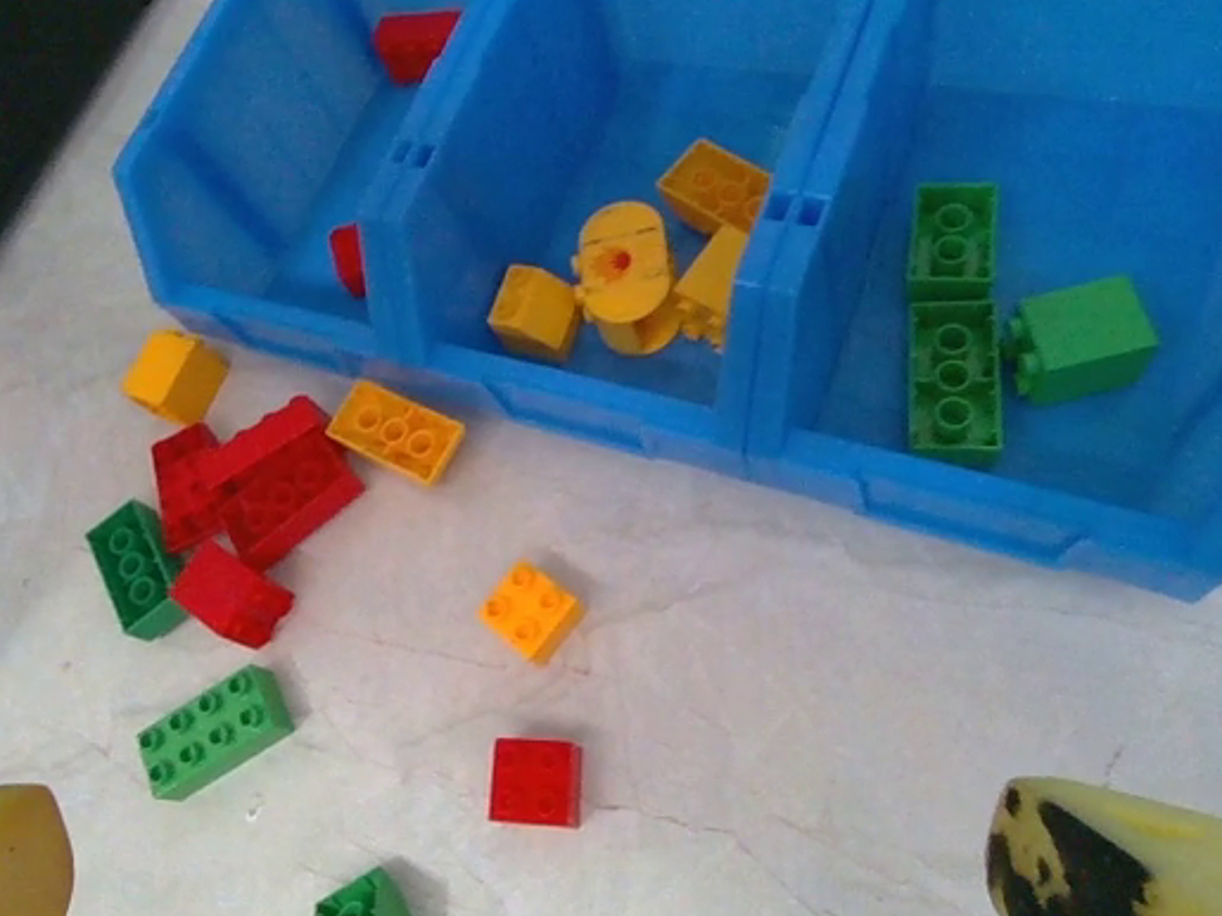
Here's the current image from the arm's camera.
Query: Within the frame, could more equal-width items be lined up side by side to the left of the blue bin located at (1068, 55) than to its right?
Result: Yes.
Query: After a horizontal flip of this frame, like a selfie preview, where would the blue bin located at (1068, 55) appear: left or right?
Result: Left.
